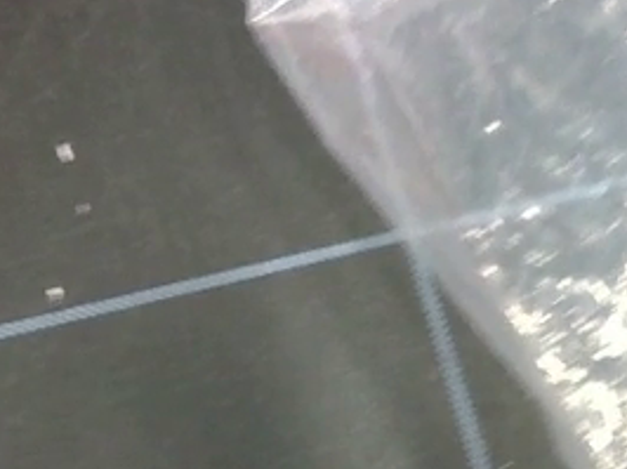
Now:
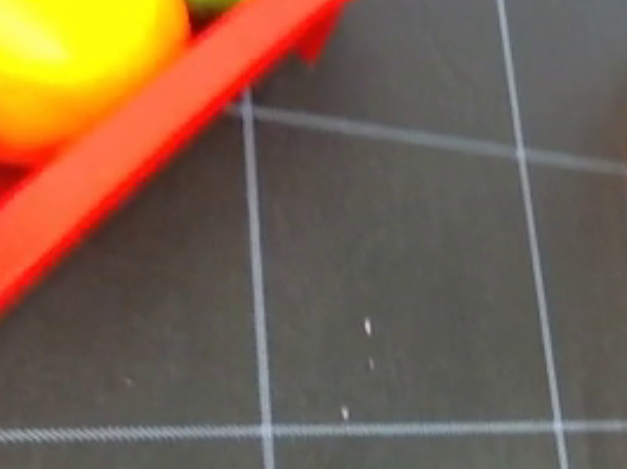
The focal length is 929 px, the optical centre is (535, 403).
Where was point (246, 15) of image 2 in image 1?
out of view
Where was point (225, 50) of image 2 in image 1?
out of view
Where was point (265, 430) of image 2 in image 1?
out of view
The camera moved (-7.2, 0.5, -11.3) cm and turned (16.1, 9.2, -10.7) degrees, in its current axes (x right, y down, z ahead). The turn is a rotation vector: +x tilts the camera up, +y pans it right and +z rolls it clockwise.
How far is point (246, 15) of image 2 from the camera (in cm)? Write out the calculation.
Match in image 1: out of view, so can't triangulate
Depth ≈ 22.3 cm
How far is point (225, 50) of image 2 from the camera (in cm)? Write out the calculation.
Match in image 1: out of view, so can't triangulate
Depth ≈ 21.7 cm
